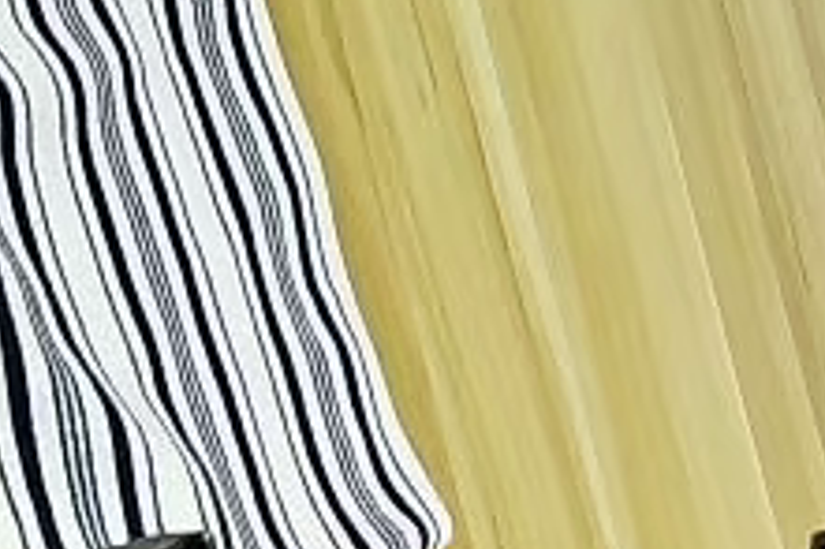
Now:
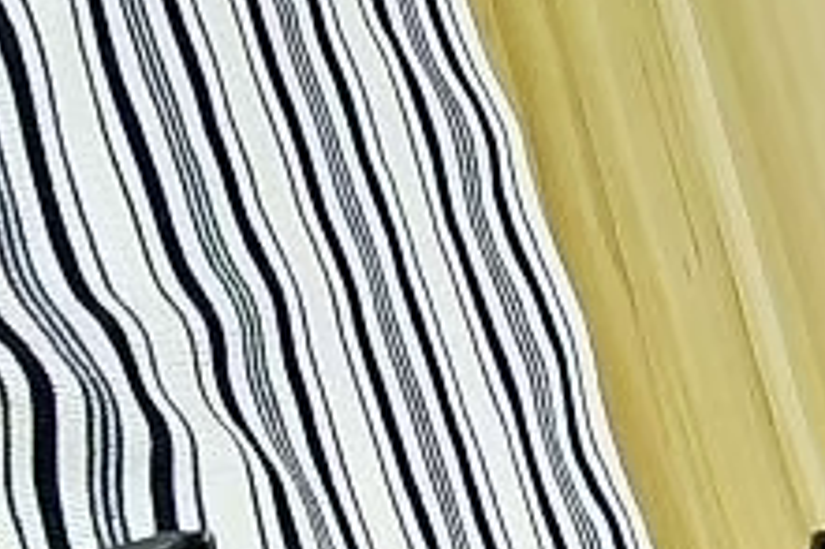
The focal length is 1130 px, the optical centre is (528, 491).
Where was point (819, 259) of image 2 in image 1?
[571, 120]
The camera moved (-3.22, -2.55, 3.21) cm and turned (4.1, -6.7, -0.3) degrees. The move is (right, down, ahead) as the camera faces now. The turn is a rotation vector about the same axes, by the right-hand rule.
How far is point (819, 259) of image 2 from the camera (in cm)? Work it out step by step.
Match in image 1: (571, 120)
Lens distortion: small
Without the rotation = (571, 120) rotated by (-4.1, 6.7, 0.3) degrees = (704, 205)
Disparity in x = 704 - 819 = -115 px
Pixels from centre = 704 - 528 = 176 px
Depth = (focal length * move right - pixels from centre * move ahead) / disparity = (1130 * (-3.22) - 176 * 3.21) / (-115) = (-3638.6 - 564.96) / (-115) = -4203.56 / (-115) = 36.6 cm
